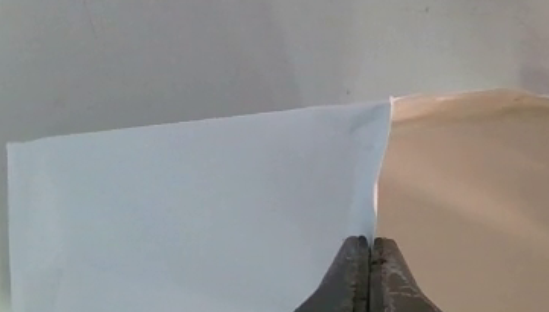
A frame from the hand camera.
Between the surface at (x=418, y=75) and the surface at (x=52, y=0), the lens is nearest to the surface at (x=52, y=0).
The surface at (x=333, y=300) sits 10 cm from the camera.
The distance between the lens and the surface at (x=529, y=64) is 62 cm.
